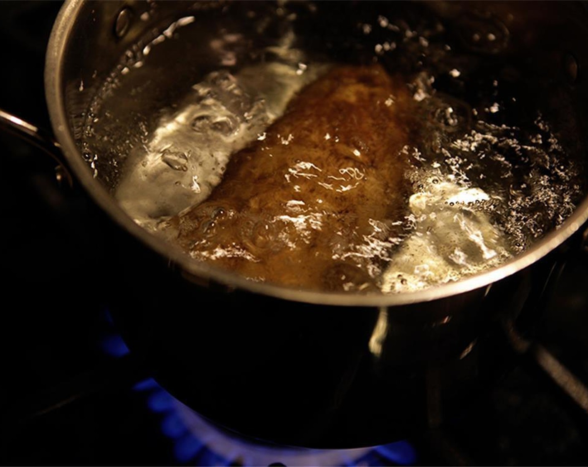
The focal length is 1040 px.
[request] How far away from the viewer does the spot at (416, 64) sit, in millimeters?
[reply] 421 mm from the camera.
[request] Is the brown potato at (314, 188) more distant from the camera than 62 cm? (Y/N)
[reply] N
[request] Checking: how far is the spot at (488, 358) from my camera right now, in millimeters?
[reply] Estimated at 327 mm.
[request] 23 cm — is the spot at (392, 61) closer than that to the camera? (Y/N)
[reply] N
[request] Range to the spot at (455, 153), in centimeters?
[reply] 38 cm, roughly.
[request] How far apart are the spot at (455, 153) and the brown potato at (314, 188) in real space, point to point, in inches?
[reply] Just about 2 in.
